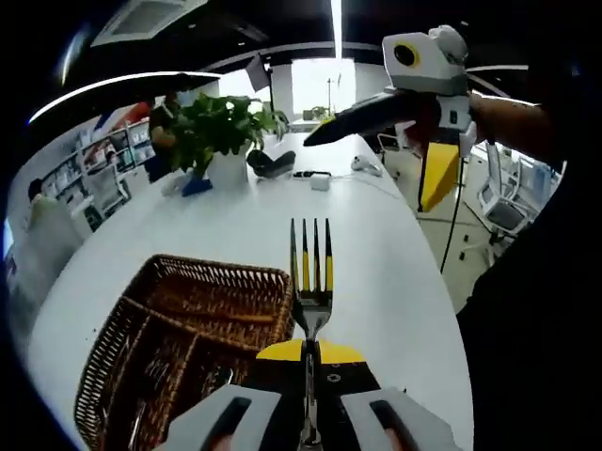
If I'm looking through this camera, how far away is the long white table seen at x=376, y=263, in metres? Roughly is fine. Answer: 0.31 metres
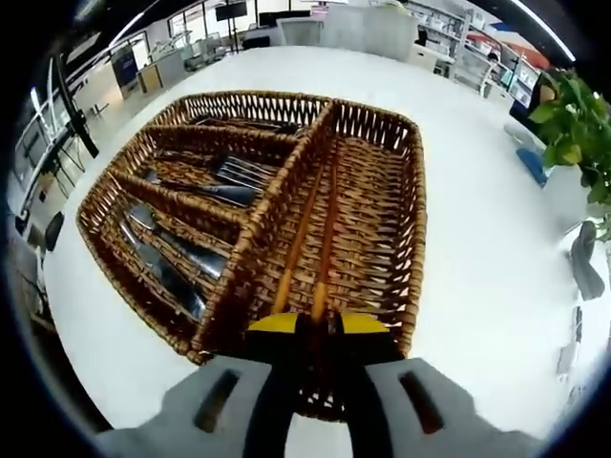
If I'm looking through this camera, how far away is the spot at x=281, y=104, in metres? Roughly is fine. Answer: 0.22 metres
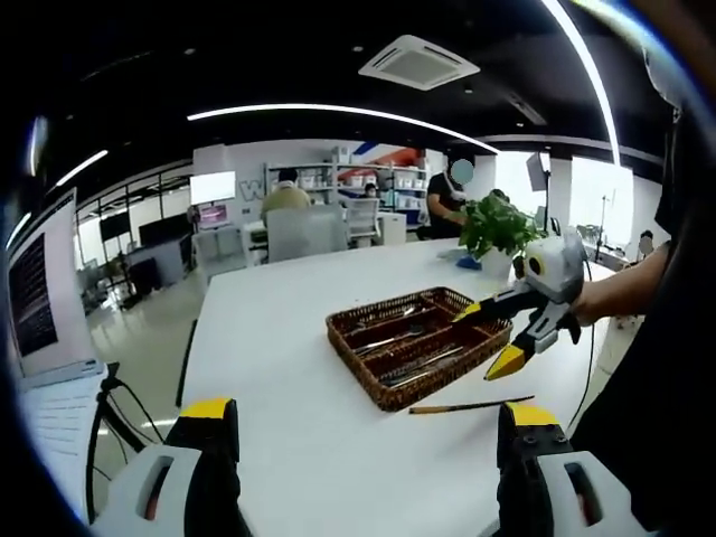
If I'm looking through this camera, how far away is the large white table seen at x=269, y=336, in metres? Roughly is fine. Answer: 0.52 metres
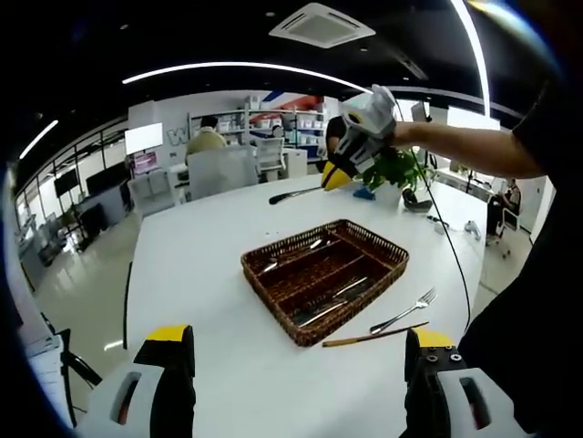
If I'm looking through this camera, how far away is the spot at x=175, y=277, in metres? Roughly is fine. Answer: 0.42 metres
